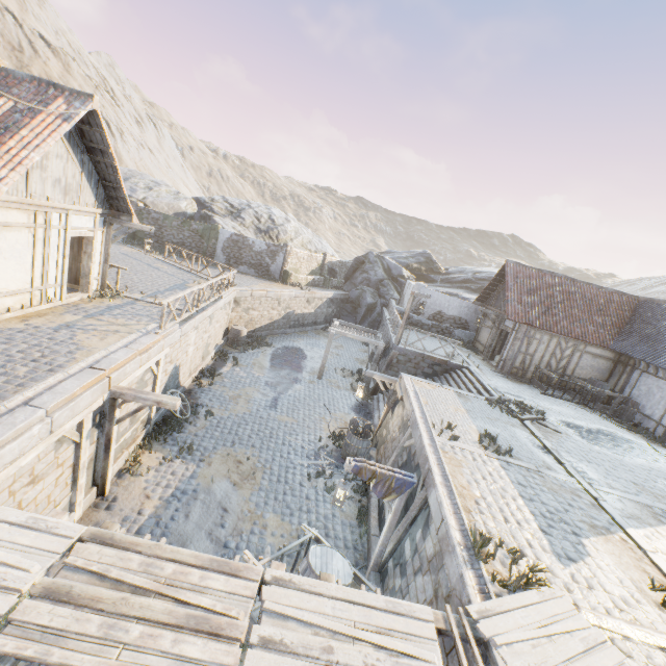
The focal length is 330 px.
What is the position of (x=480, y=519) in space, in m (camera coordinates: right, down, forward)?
(2.76, 3.50, 6.25)

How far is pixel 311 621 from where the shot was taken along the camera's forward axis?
3518 mm

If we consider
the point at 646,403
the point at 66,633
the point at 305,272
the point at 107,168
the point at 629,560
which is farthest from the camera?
the point at 305,272

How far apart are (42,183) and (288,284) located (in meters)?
19.5

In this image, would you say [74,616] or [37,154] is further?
[37,154]

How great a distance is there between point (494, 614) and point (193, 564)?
12.5 feet

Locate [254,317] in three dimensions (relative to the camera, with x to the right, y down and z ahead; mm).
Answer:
(-5323, -1022, 22562)

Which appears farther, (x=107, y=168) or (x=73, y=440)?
(x=107, y=168)

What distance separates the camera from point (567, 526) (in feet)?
22.3

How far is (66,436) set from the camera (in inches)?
255

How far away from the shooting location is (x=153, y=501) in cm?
857

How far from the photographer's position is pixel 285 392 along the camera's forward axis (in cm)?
1641

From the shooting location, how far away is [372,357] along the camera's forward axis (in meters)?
21.4

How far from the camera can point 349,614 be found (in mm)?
3730

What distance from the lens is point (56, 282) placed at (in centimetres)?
1026

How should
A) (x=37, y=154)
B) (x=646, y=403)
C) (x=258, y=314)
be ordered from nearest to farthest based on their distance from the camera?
(x=37, y=154) < (x=646, y=403) < (x=258, y=314)

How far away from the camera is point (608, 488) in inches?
347

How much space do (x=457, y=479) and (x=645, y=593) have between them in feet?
10.7

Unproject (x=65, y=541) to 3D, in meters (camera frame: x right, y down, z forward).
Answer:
(-2.94, 2.29, 3.65)

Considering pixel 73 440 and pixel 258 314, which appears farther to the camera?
pixel 258 314

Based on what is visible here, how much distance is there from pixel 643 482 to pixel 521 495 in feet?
18.3

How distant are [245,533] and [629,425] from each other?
1638 cm

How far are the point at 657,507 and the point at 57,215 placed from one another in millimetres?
18181
